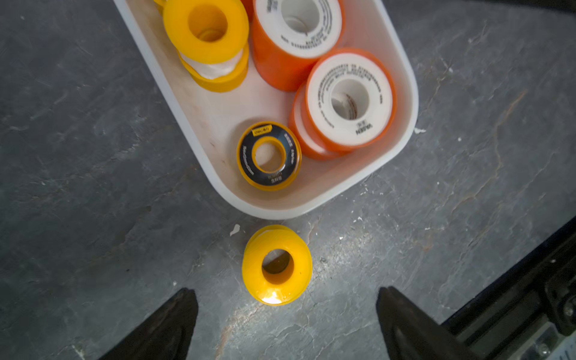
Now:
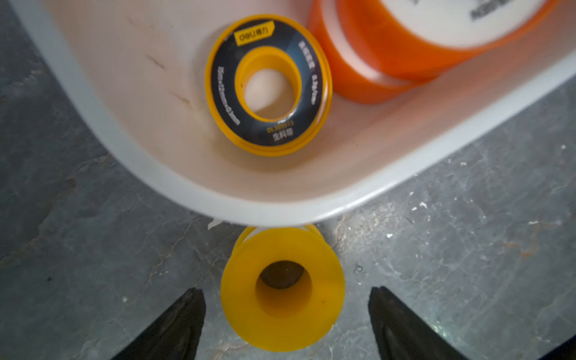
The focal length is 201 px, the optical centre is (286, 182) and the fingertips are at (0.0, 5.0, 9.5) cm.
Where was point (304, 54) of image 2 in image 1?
[286, 139]
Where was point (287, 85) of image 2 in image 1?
[277, 153]
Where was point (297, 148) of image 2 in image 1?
[284, 186]
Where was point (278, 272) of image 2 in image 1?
[273, 263]
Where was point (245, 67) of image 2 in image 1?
[257, 146]
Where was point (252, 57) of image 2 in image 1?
[261, 141]
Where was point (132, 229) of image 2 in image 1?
[182, 236]
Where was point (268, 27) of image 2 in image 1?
[269, 127]
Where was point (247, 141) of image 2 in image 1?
[257, 183]
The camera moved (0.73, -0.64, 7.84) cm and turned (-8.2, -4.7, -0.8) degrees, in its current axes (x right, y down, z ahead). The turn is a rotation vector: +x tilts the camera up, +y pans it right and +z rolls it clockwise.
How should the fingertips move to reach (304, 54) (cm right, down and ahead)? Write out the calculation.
In image 1: (286, 139)
Lens distortion: small
Corrected for the turn = (286, 139) rotated by (8.2, 4.7, 0.8) degrees = (304, 108)
Disparity in y = 108 - 54 = 54 px
Pixels from centre = 108 - 182 = -74 px
Depth = (focal length * move down - pixels from centre * move ahead) / disparity = (201 * (-0.64) - (-74) * 7.84) / 54 = (-128.64 - (-580.16)) / 54 = 451.52 / 54 = 8.4 cm
Right of the camera ~ 0.7 cm
Down from the camera ~ -5.0 cm
Offset = (right, down, depth) - fingertips = (0.7, -5.0, 8.4) - (0.0, 5.0, 9.5) = (0.7, -10.0, -1.1) cm
Between the fingers? no
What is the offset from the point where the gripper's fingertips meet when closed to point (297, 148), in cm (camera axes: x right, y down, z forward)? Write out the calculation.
In image 1: (284, 186)
Lens distortion: small
Corrected for the turn = (284, 186) rotated by (8.2, 4.7, 0.8) degrees = (301, 157)
Disparity in y = 157 - 148 = 9 px, too small to triangulate
Depth by eye ~ 9.3 cm
Right of the camera = (x - centre x) * depth / focal length = (297 - 286) * 9.3 / 201 = 0.5 cm
Down from the camera = (y - centre y) * depth / focal length = (148 - 182) * 9.3 / 201 = -1.6 cm
Offset = (right, down, depth) - fingertips = (0.5, -1.6, 9.3) - (0.0, 5.0, 9.5) = (0.5, -6.6, -0.2) cm
Between the fingers? no
